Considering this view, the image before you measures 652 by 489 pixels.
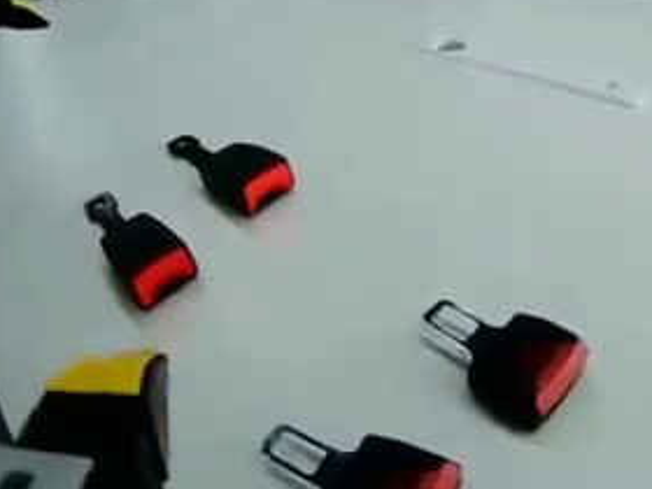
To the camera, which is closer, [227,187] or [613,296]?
[613,296]

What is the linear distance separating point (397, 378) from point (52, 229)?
1.037ft

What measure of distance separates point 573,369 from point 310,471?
136 mm

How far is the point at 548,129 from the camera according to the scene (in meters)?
0.413

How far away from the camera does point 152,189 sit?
1.358 ft

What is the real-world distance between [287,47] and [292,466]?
55.7 cm

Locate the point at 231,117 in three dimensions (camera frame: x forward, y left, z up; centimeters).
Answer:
(49.4, 10.0, 12.7)

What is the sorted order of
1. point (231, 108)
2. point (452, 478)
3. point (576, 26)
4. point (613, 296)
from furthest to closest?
point (576, 26) > point (231, 108) > point (613, 296) > point (452, 478)

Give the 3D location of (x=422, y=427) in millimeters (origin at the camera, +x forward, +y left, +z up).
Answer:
(233, -44, -93)

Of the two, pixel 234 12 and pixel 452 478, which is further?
pixel 234 12

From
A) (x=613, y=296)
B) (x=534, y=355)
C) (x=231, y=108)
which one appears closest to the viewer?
(x=534, y=355)

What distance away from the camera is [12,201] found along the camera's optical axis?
428 mm

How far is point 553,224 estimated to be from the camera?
1.056ft

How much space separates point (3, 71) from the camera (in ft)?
2.497

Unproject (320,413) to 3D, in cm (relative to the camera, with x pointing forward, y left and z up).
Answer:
(24.7, 0.6, -8.8)

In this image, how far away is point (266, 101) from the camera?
0.513m

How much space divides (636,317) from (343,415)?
179 mm

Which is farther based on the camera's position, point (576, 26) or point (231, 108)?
point (576, 26)

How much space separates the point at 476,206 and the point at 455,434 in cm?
18.1

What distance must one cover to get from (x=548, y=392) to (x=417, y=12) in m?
0.662

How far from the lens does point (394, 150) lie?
416 mm

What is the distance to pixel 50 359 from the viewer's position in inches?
11.26

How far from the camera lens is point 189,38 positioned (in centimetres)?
71.5
